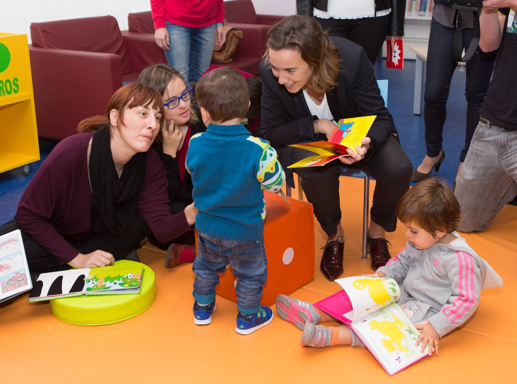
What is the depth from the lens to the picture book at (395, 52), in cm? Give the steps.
Edge pixels: (396, 38), (396, 69)
True size across the view ≈ 15.5 cm
Size in pixels = 69 − 38 = 31 px
Focal length ≈ 550 px
Depth = focal length × true size ÷ size in pixels = 550 × 15.5 ÷ 31 = 275.0 cm
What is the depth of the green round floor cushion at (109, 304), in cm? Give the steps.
Edge pixels: (52, 313), (155, 279)
True size across the view ≈ 37.6 cm
Size in pixels = √((155 − 52)² + (313 − 279)²) = 108 px
Depth = focal length × true size ÷ size in pixels = 550 × 37.6 ÷ 108 = 191.5 cm
